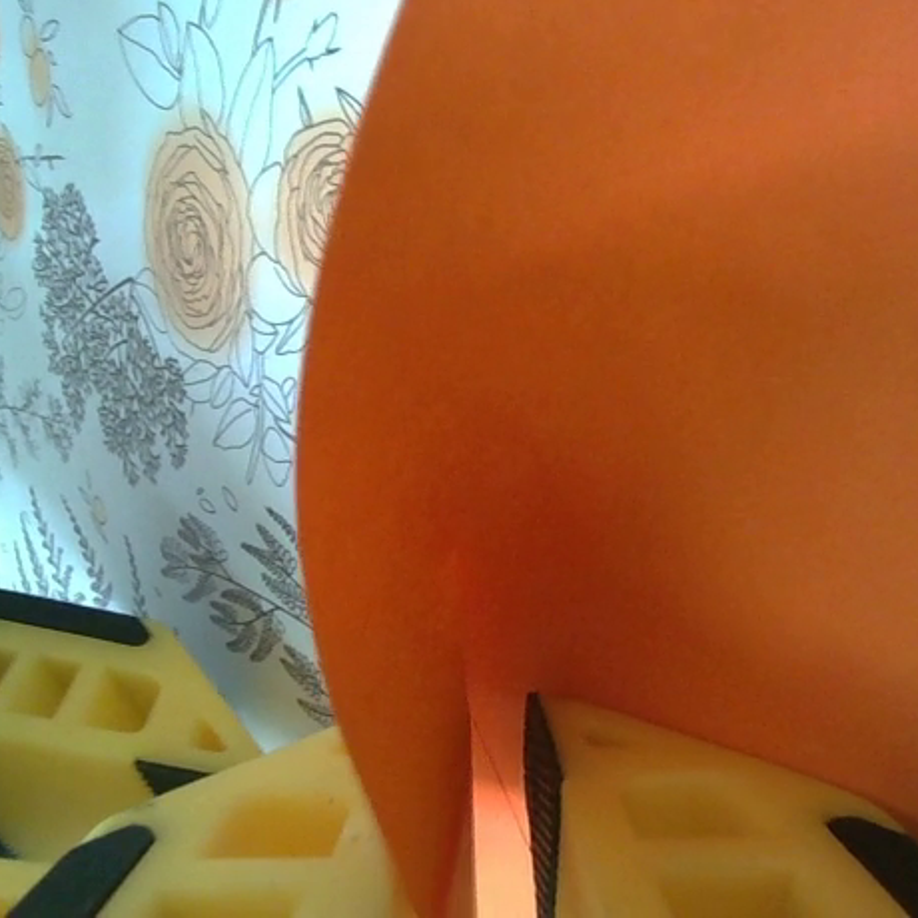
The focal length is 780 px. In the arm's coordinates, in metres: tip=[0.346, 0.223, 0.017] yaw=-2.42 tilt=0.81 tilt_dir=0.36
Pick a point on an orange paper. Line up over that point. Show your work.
Orange paper: pixel (705, 414)
Where the gripper would land: (488, 735)
Error right in the picture ≈ 0.027 m
Error up in the picture ≈ 0.041 m
Picture right, in the arm's axes = (cos(yaw), sin(yaw)) = (cos(-2.42), sin(-2.42)) = (-0.751, -0.661)
Picture up, in the arm's axes = (-sin(yaw), cos(yaw)) = (0.661, -0.751)
Move = error right × picture right + error up × picture up = 0.027 × (-0.751, -0.661) + 0.041 × (0.661, -0.751) = (0.007, -0.049) m
New position = tip + move = (0.346, 0.223) + (0.007, -0.049) = (0.353, 0.174) m
Length of the move = √(0.007² + (-0.049)²) = 0.049 m
Lined up before the move (within 0.02 m)? 0.049 ≥ 0.02, so no
